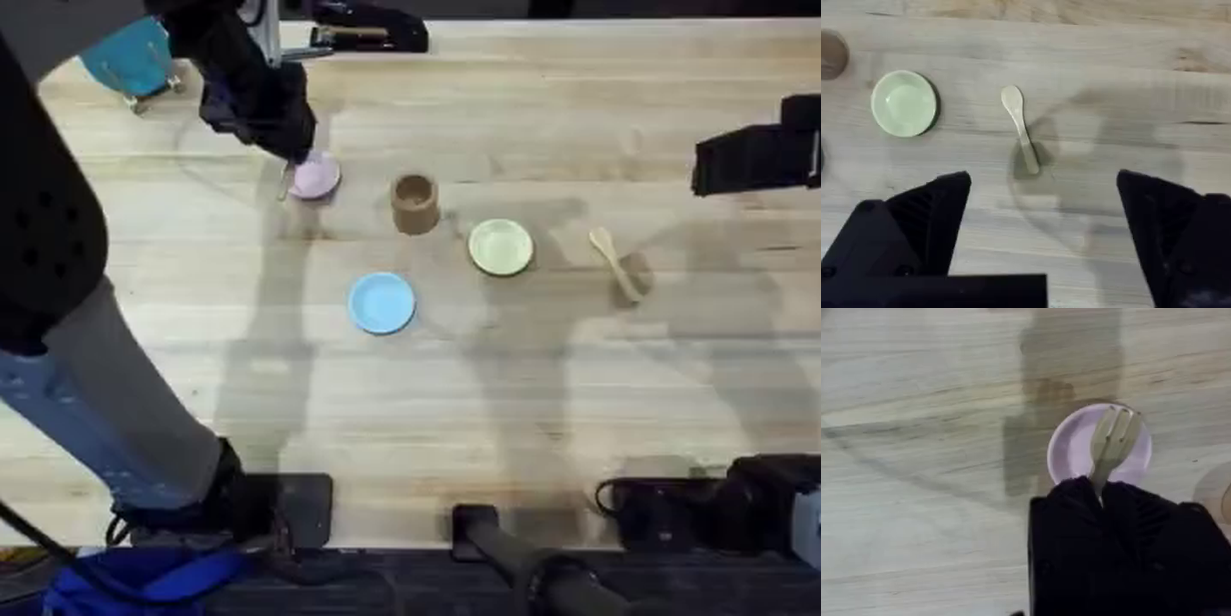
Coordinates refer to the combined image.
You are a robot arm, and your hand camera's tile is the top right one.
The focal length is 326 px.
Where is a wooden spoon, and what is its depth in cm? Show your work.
Position in the image: (1020, 128)
Edges: (1009, 85), (1030, 172)
Size in pixels = √((1030 − 1009)² + (172 − 85)²) = 89 px
Real size ≈ 10.8 cm
Depth = focal length × real size ÷ size in pixels = 326 × 10.8 ÷ 89 = 39.6 cm
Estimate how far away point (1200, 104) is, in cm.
38.4
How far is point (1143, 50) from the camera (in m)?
0.380
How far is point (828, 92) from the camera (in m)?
0.405
